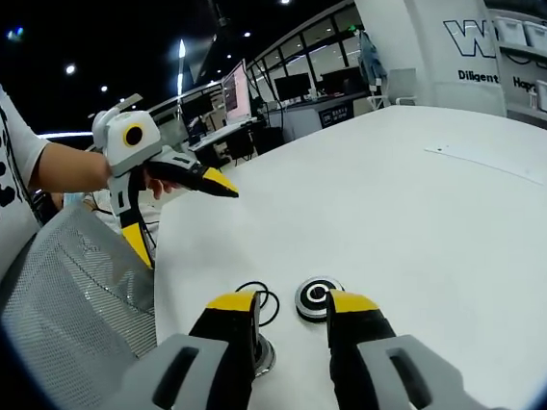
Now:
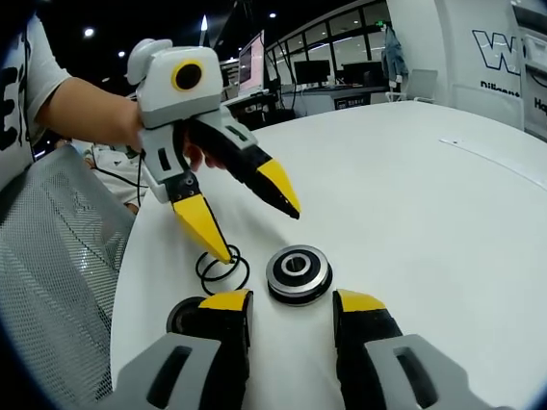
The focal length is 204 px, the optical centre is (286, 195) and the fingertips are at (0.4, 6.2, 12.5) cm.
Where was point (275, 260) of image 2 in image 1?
[301, 290]
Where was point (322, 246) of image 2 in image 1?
[334, 272]
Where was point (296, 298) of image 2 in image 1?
[319, 318]
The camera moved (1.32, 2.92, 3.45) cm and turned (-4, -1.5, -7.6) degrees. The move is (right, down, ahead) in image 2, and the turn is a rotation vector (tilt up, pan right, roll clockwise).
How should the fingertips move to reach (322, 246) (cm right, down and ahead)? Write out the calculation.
Same point in image 1: (334, 272)
Lens distortion: too large to triangulate
Depth: about 16.4 cm
Right of the camera: about 3.0 cm
Down from the camera: about 4.3 cm
From the fingertips = (right, down, depth) - fingertips = (3.0, 4.3, 16.4) - (0.4, 6.2, 12.5) = (2.6, -1.9, 3.9) cm
Between the fingers? no
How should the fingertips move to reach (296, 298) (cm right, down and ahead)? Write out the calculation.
Same point in image 1: (319, 318)
Lens distortion: too large to triangulate
Depth: about 11.6 cm
Right of the camera: about 0.6 cm
Down from the camera: about 6.5 cm
From the fingertips = (right, down, depth) - fingertips = (0.6, 6.5, 11.6) - (0.4, 6.2, 12.5) = (0.2, 0.3, -0.9) cm
Between the fingers? yes
